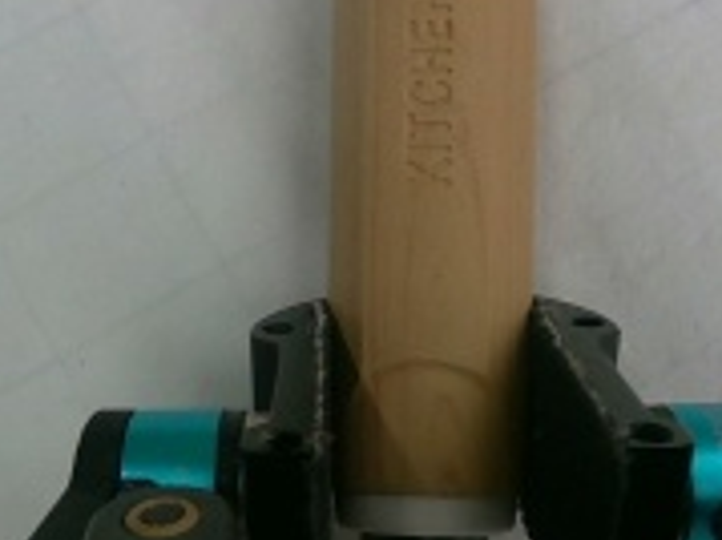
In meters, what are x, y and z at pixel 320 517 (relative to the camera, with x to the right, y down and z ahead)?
(-0.003, 0.020, 0.069)

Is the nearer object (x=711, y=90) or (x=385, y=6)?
(x=385, y=6)

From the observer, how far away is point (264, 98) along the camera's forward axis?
0.114 meters

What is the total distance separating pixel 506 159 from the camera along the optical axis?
89 mm

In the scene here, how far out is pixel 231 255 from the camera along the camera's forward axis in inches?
4.38

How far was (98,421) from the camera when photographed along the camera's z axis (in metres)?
0.076

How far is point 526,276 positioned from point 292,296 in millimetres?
33

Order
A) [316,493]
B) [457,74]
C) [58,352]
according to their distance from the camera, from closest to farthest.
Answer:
[316,493], [457,74], [58,352]

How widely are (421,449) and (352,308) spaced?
16 millimetres

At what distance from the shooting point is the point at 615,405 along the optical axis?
0.073 meters

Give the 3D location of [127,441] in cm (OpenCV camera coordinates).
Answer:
(-2.0, 1.5, 7.5)

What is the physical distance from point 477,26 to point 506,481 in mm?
46

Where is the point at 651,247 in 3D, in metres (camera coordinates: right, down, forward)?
(0.036, -0.003, 0.112)

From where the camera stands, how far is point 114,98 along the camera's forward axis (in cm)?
11.4

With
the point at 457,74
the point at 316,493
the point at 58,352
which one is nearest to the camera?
the point at 316,493

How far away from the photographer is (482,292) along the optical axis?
8.7cm

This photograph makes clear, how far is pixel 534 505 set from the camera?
85 millimetres

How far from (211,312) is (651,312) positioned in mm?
55

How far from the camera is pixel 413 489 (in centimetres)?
8.4

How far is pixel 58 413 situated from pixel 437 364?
5.2 centimetres

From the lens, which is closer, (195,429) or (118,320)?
(195,429)

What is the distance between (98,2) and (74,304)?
40mm
